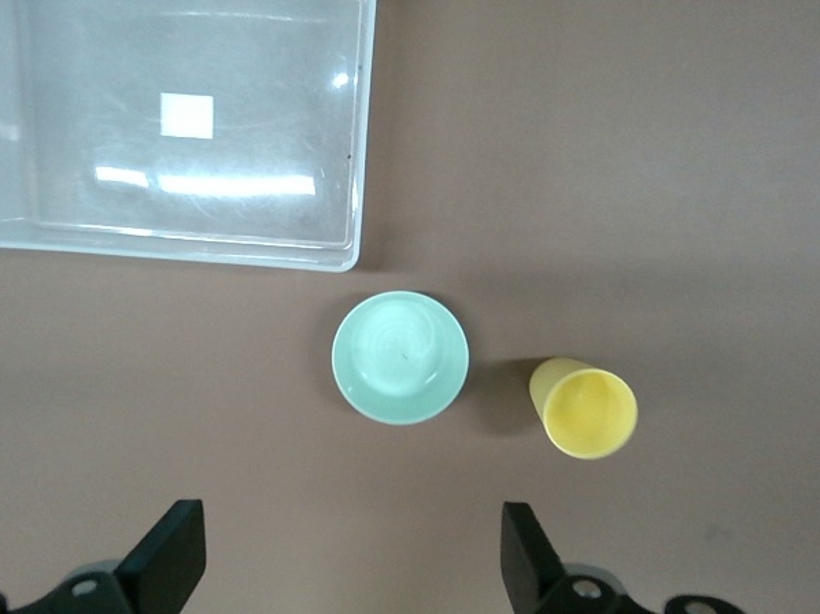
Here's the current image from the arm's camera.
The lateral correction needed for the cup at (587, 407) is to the right.
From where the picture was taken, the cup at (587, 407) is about 0.498 m away.
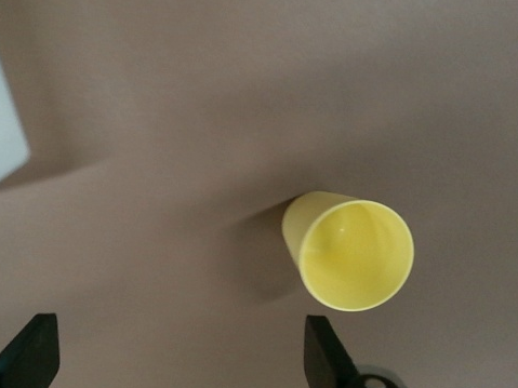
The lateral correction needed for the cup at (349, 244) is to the right.
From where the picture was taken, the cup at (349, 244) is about 0.337 m away.
